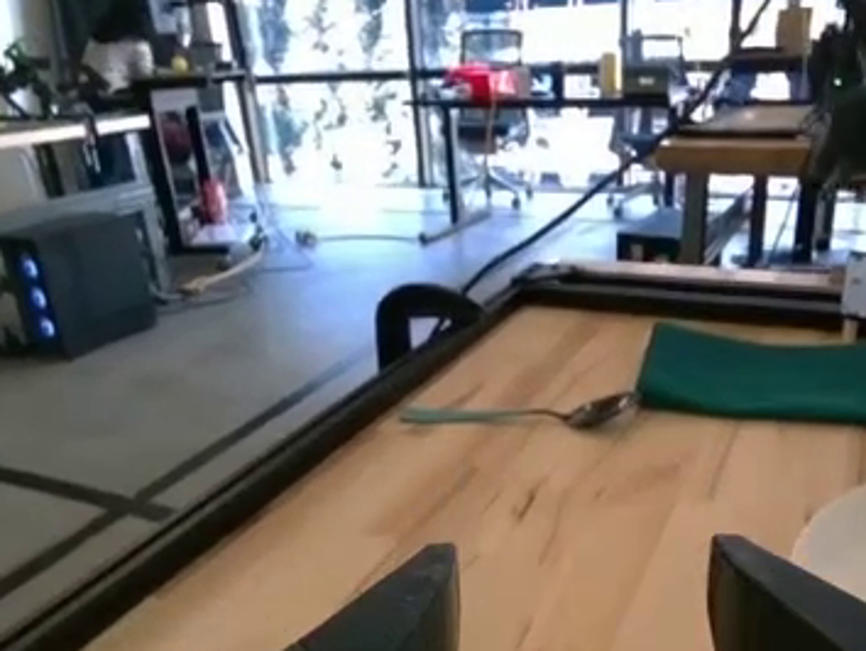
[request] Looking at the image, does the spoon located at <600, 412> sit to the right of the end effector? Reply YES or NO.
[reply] YES.
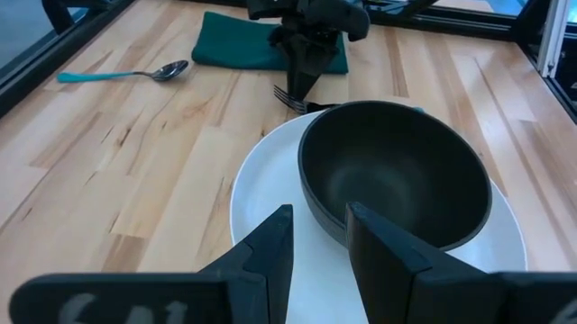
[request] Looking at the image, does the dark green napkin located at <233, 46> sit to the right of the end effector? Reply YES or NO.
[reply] NO.
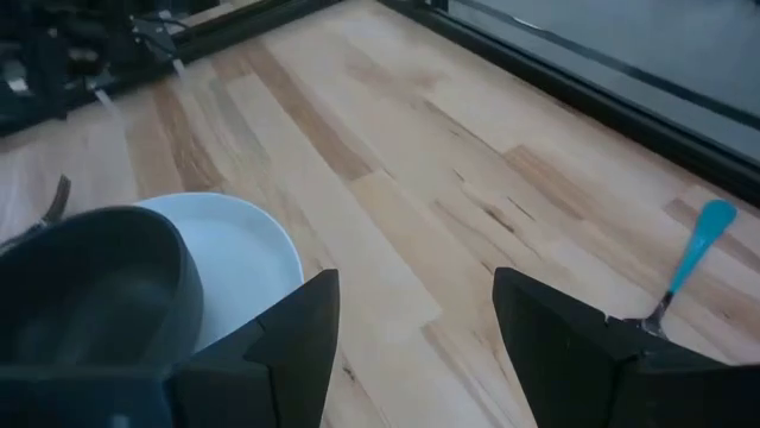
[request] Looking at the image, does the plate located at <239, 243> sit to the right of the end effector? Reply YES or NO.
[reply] NO.
